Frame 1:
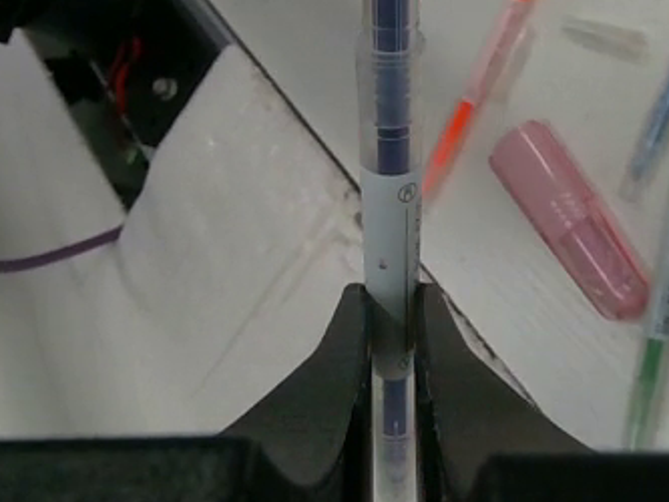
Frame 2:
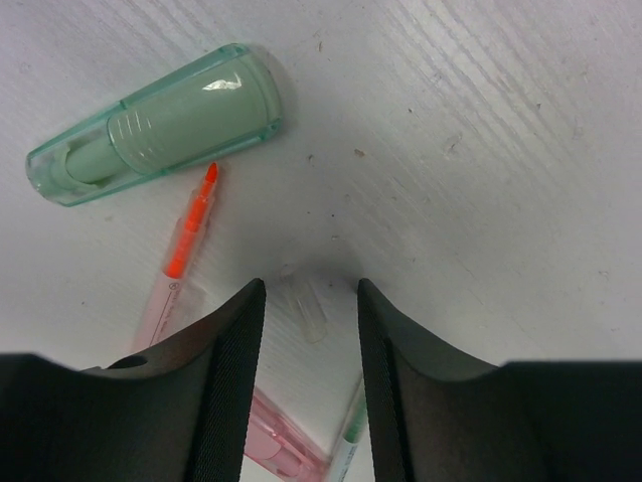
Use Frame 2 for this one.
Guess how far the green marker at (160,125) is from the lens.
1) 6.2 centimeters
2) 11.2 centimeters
2
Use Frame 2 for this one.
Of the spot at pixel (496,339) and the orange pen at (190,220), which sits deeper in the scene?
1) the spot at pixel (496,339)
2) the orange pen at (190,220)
1
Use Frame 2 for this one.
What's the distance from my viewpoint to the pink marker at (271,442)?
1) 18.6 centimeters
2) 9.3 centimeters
1
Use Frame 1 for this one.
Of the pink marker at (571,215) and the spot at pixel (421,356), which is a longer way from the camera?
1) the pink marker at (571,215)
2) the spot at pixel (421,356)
1
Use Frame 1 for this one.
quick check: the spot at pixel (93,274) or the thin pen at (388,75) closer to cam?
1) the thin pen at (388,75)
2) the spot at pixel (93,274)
1
